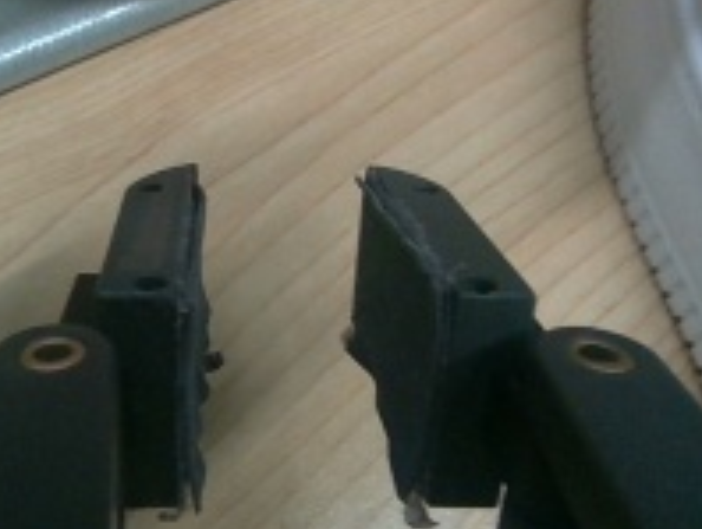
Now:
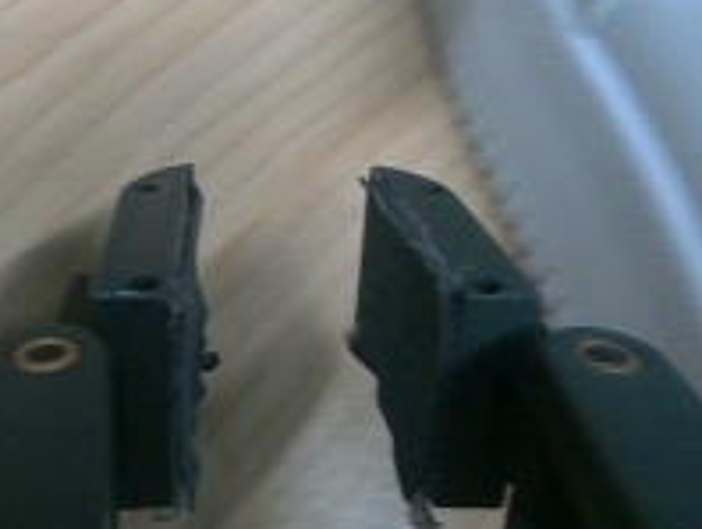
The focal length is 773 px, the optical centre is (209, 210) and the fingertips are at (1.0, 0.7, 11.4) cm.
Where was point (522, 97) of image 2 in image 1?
[695, 206]
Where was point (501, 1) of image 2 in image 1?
[680, 123]
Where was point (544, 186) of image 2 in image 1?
out of view
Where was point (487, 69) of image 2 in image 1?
[658, 180]
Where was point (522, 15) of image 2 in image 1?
out of view
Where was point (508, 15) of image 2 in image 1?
[687, 137]
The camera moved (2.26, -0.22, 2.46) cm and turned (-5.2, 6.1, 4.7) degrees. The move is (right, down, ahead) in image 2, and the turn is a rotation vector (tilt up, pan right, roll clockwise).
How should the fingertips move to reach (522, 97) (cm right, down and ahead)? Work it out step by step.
In image 1: (695, 206)
Lens distortion: small
With the camera's turn undone = (695, 206) rotated by (5.2, -6.1, -4.7) degrees = (585, 103)
Shift in x = 585 - 522 = 63 px
Pixels from centre = 585 - 209 = 376 px
Depth = (focal length × move right - pixels from centre × move ahead) / shift = (773 × 2.26 - 376 × 2.46) / 63 = (1746.98 - 924.96) / 63 = 822.02 / 63 = 13.0 cm
Right of the camera = (x - centre x) × depth / focal length = (522 - 209) × 13.0 / 773 = 5.3 cm
Down from the camera = (y - centre y) × depth / focal length = (97 - 210) × 13.0 / 773 = -1.9 cm
From the fingertips = (right, down, depth) - fingertips = (5.3, -1.9, 13.0) - (1.0, 0.7, 11.4) = (4.3, -2.6, 1.6) cm
Between the fingers? no
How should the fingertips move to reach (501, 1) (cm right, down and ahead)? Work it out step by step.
In image 1: (680, 123)
Lens distortion: small
With the camera's turn undone = (680, 123) rotated by (5.2, -6.1, -4.7) degrees = (569, 24)
Shift in x = 569 - 501 = 68 px
Pixels from centre = 569 - 209 = 360 px
Depth = (focal length × move right - pixels from centre × move ahead) / shift = (773 × 2.26 - 360 × 2.46) / 68 = (1746.98 - 885.6) / 68 = 861.38 / 68 = 12.7 cm
Right of the camera = (x - centre x) × depth / focal length = (501 - 209) × 12.7 / 773 = 4.8 cm
Down from the camera = (y - centre y) × depth / focal length = (1 - 210) × 12.7 / 773 = -3.4 cm
From the fingertips = (right, down, depth) - fingertips = (4.8, -3.4, 12.7) - (1.0, 0.7, 11.4) = (3.8, -4.1, 1.3) cm
Between the fingers? no
